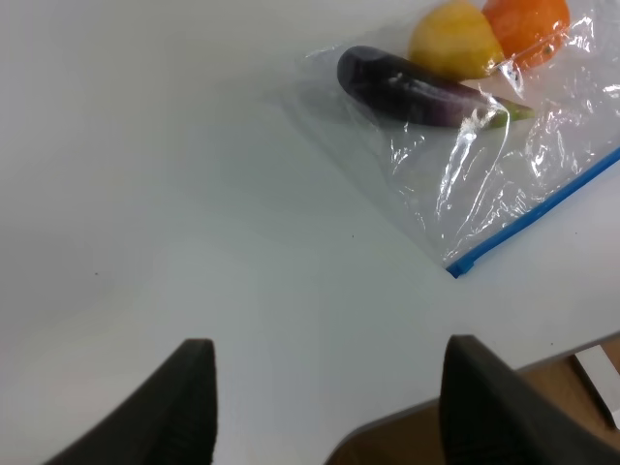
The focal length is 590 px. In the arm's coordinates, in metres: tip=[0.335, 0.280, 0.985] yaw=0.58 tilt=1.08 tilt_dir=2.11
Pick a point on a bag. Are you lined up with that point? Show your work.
Bag: at (484, 185)
Where the gripper would land, going straight down: below the image
Offset right in the image ≈ 0.157 m
Offset up in the image ≈ 0.284 m
Image right, in the arm's axes = (cos(yaw), sin(yaw)) = (cos(0.58), sin(0.58)) = (0.836, 0.548)
Image up, in the arm's axes = (-sin(yaw), cos(yaw)) = (-0.548, 0.836)
Move = offset right · image right + offset up · image up = 0.157 · (0.836, 0.548) + 0.284 · (-0.548, 0.836) = (-0.024, 0.323) m
Goal = tip + move = (0.335, 0.280) + (-0.024, 0.323) = (0.311, 0.603) m
Distance to move = √((-0.024)² + 0.323²) = 0.324 m
Lined up (within 0.02 m)? 0.324 ≥ 0.02, so no
